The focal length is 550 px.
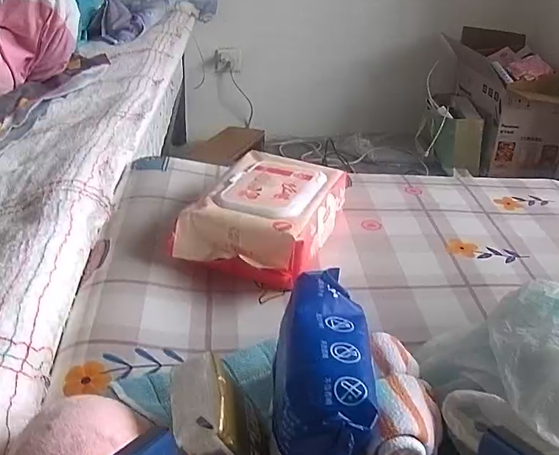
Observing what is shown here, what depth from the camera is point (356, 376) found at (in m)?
0.248

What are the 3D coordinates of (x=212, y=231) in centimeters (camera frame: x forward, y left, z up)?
(45.9, 5.6, -0.3)

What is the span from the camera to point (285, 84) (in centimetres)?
195.9

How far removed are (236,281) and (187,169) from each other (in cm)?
21.9

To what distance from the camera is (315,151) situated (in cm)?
192.1

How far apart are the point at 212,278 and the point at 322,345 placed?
219mm

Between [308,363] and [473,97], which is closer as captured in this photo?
[308,363]

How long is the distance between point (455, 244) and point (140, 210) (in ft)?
1.047

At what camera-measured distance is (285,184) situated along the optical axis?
1.682ft

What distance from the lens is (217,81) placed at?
194.0cm

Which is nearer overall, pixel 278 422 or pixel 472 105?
pixel 278 422

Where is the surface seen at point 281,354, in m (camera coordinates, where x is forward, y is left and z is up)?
(0.281, -0.001, -0.065)

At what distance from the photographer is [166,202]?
56.8 centimetres

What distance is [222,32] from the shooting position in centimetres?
185.2

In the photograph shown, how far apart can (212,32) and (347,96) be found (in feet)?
1.789

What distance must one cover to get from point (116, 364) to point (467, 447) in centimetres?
24.1

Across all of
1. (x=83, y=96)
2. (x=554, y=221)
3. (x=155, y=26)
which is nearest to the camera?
(x=554, y=221)

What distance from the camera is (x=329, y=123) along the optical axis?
2041 mm

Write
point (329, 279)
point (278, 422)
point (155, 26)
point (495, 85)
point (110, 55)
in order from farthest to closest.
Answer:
point (495, 85)
point (155, 26)
point (110, 55)
point (329, 279)
point (278, 422)

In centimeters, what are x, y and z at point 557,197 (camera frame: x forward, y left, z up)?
(64.8, -35.6, 4.7)

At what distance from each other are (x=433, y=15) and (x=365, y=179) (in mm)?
1477

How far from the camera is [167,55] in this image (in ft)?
3.679

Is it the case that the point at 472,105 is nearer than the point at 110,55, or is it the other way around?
the point at 110,55
